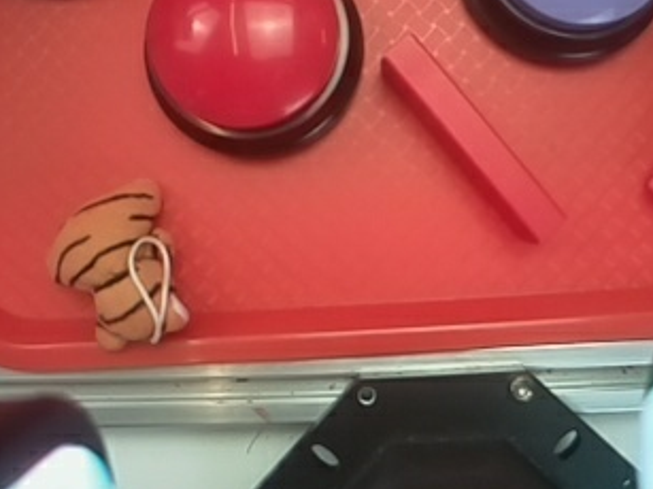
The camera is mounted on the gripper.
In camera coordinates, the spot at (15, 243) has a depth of 30 cm.
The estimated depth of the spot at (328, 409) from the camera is 28 cm.
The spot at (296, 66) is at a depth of 26 cm.
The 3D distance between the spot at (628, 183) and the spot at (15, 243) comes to 26 cm.
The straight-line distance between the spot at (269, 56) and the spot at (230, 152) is 5 cm.
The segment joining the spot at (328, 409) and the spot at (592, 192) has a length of 14 cm.
